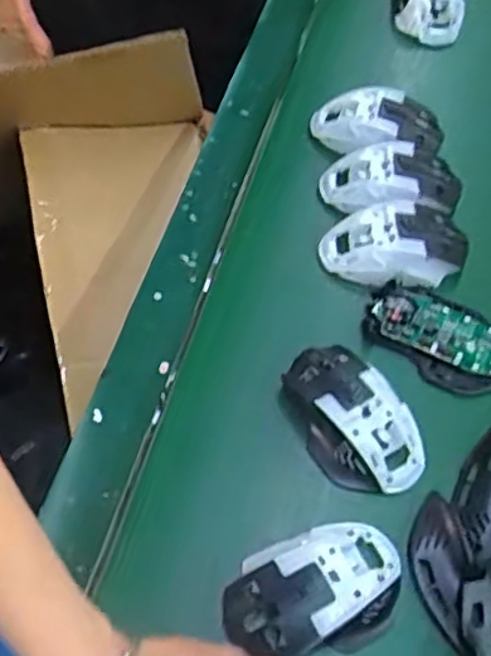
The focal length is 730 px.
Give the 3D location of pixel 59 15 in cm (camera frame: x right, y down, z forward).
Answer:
(-29.7, -49.9, 113.7)

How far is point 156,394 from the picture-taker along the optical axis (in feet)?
1.773

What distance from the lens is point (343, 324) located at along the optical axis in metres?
0.601

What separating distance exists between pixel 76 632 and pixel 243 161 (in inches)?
17.10

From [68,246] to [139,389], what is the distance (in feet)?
0.610

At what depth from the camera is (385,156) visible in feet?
2.055

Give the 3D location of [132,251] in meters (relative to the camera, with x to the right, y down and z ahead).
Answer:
(-0.107, -0.072, 0.677)

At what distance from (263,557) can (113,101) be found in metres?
0.414

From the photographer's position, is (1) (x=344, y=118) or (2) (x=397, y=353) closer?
(2) (x=397, y=353)

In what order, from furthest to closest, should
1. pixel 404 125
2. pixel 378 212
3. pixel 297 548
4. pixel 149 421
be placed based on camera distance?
pixel 404 125
pixel 378 212
pixel 149 421
pixel 297 548

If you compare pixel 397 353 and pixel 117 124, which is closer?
pixel 397 353

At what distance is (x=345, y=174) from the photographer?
2.121ft

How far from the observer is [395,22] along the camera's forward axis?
29.97 inches

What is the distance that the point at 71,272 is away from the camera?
652 millimetres

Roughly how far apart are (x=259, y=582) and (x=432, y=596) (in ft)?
0.358

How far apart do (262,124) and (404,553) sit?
39.3 centimetres

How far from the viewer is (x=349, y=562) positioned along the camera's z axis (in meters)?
0.460

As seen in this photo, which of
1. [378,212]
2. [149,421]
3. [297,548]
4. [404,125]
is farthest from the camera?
[404,125]

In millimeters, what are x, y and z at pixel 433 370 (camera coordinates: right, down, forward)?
(140, 32, 561)

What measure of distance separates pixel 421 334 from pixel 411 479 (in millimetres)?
115

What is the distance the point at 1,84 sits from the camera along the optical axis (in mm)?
568

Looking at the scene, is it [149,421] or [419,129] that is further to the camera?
[419,129]

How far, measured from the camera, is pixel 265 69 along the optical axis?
70.9 centimetres
